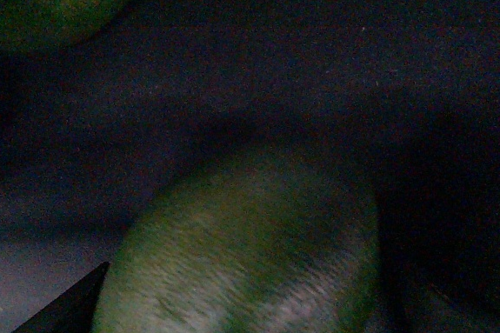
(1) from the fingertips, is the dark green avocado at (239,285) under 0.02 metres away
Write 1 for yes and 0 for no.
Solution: 0
